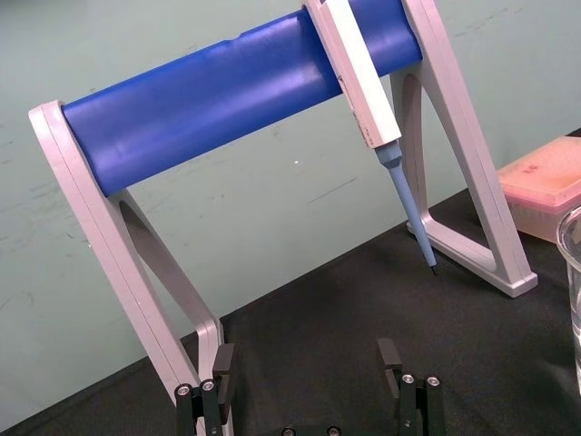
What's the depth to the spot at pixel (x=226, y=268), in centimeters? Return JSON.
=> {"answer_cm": 69.9}
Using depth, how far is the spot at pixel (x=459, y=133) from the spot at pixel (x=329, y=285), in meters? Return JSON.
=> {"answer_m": 0.203}
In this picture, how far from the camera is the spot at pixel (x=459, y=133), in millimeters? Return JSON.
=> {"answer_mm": 268}
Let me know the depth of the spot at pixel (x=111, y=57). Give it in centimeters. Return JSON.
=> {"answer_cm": 56.4}
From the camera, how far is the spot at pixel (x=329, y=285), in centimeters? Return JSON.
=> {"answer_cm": 39.2}
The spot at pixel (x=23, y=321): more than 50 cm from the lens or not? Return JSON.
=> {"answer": true}
